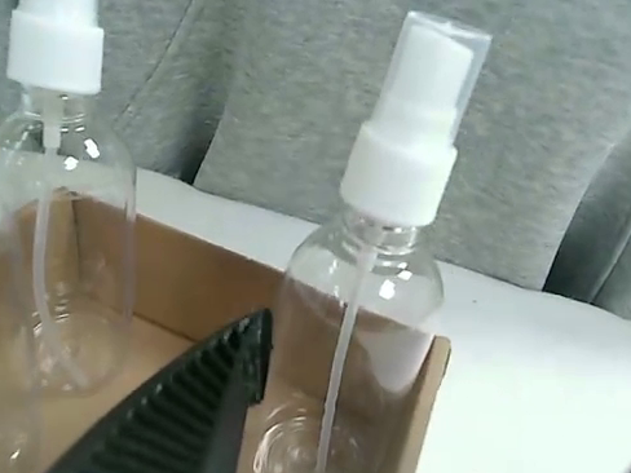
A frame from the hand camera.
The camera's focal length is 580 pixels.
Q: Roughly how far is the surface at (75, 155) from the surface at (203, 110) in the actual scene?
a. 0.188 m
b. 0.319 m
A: a. 0.188 m
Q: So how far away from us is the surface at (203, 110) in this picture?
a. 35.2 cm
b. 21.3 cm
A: a. 35.2 cm
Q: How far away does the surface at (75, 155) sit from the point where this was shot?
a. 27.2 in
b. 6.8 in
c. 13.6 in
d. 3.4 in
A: b. 6.8 in
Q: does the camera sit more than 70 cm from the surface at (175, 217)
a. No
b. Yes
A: a. No
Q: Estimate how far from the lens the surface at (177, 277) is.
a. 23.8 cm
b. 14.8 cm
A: a. 23.8 cm
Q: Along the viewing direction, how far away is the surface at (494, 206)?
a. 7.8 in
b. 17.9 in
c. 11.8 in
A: c. 11.8 in
